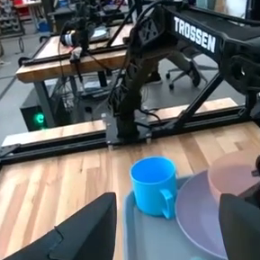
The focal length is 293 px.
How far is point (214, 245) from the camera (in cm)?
48.6
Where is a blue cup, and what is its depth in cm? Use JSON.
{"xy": [153, 184], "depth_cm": 51.6}
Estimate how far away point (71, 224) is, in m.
0.078
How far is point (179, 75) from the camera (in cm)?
363.9
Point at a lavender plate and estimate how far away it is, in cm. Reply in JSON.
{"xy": [202, 214], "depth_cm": 55.3}
